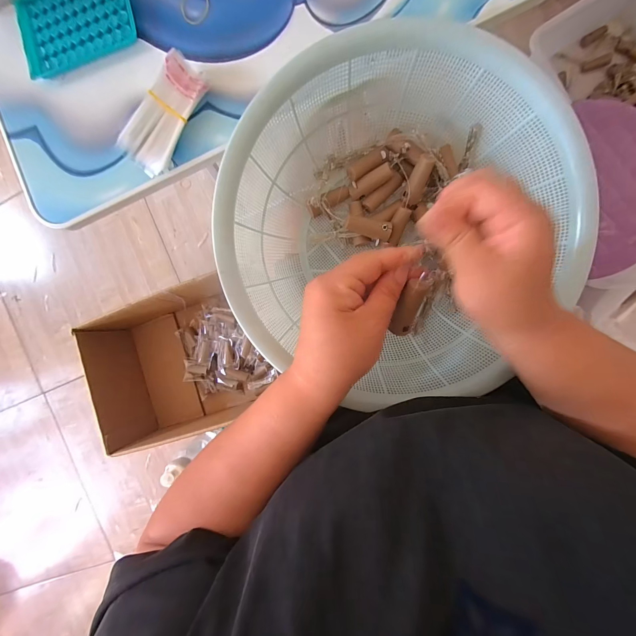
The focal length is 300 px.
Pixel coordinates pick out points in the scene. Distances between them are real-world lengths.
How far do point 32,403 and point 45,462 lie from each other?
0.214 m

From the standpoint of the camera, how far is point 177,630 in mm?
169

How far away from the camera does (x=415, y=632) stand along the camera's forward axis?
0.138 metres

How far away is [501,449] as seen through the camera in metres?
0.187

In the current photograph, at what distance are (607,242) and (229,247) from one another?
1.996 feet

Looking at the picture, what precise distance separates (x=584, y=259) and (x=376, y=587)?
1.001ft

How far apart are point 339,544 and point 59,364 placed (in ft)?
3.952

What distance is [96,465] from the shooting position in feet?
3.272

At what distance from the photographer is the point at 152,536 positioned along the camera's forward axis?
259 mm

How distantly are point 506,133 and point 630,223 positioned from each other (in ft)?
1.223

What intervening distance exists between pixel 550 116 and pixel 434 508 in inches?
12.72

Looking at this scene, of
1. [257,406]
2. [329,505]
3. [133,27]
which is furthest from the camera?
[133,27]

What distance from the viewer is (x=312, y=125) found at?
309mm

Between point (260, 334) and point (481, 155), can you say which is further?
point (481, 155)

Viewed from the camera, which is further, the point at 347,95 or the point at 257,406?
the point at 347,95

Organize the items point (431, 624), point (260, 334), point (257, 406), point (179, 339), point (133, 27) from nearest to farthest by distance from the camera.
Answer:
point (431, 624)
point (257, 406)
point (260, 334)
point (133, 27)
point (179, 339)

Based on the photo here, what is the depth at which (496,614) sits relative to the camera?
140mm

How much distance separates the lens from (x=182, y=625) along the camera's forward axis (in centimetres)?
17.1

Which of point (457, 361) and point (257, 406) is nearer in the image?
point (257, 406)

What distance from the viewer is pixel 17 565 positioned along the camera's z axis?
1.195 m

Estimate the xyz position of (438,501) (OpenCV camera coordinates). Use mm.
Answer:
(70, 106, 176)

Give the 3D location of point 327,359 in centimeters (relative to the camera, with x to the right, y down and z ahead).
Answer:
(0.6, 2.8, 21.0)

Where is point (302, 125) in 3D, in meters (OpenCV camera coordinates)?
(-0.015, -0.192, 0.303)
